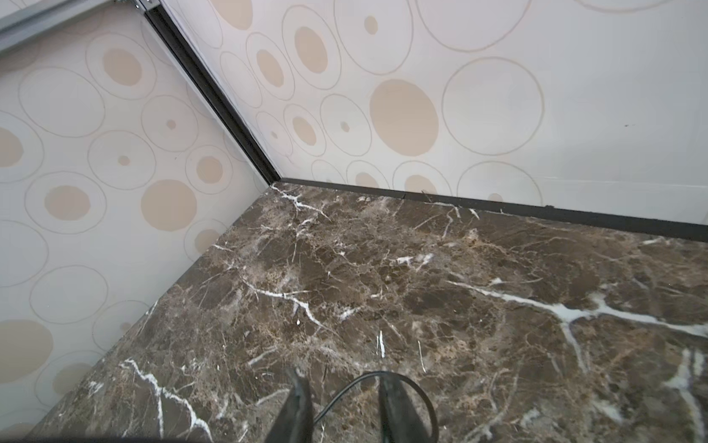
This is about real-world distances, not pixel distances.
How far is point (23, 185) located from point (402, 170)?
61.6 cm

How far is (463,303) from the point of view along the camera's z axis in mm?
278

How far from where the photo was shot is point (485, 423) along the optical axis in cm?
20.9

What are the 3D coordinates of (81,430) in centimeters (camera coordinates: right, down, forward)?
(-39.1, 28.1, 39.4)

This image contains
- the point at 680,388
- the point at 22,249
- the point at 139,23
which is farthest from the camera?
the point at 139,23

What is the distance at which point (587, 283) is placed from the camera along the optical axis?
0.244 metres

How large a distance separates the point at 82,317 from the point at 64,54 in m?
0.438

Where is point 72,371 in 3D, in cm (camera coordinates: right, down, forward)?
(-53.9, 26.7, 52.5)

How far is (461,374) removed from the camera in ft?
0.778

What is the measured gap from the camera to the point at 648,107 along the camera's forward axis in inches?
9.17

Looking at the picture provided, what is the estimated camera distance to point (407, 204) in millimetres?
414

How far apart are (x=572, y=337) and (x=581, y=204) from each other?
154 mm

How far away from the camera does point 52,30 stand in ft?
1.462

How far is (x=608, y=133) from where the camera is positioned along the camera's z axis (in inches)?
10.23

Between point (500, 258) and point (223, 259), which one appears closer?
point (500, 258)

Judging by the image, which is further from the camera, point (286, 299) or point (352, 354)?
point (286, 299)

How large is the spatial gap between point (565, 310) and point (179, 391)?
442mm

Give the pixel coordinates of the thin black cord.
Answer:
(330,406)
